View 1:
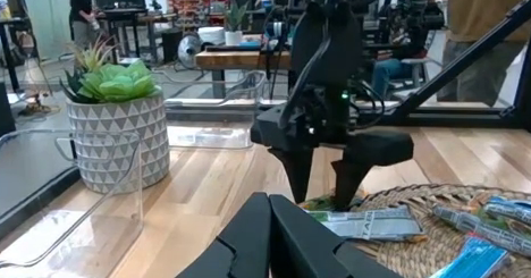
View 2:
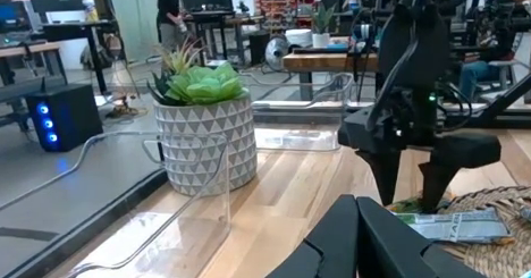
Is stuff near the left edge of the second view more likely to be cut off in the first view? yes
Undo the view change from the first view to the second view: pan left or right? right
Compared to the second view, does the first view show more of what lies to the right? yes
